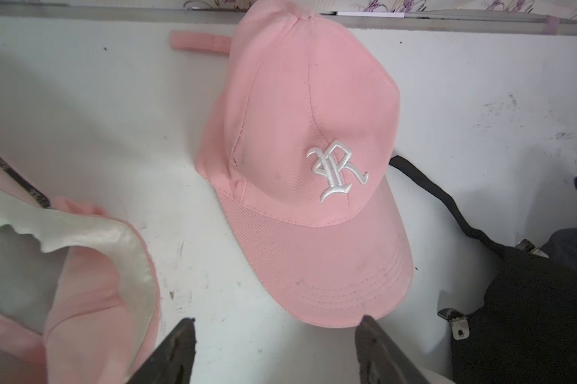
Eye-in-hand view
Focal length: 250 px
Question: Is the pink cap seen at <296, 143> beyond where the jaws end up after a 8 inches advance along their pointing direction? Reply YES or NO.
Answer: NO

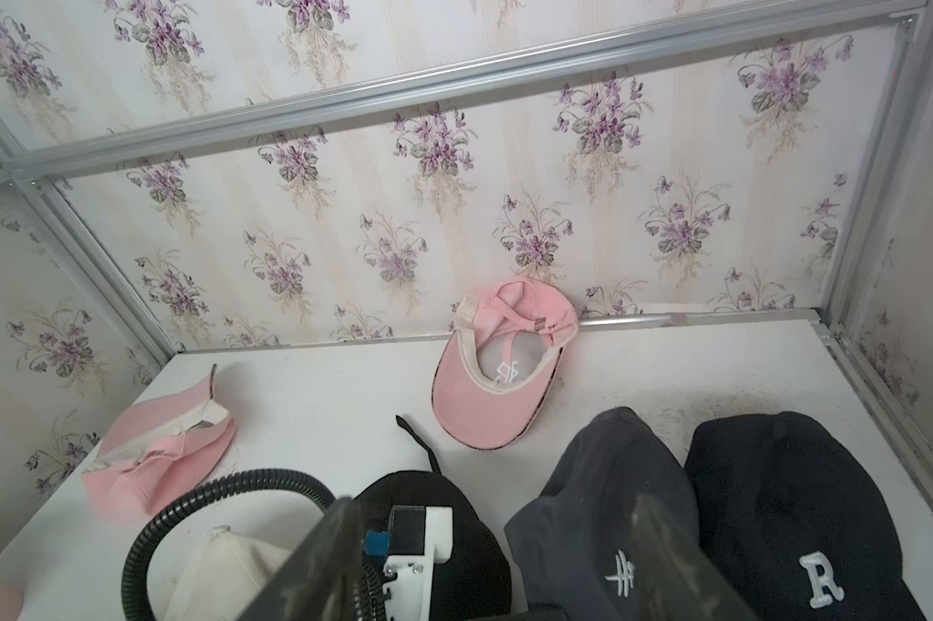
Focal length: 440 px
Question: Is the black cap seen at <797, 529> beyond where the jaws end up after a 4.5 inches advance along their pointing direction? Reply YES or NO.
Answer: YES

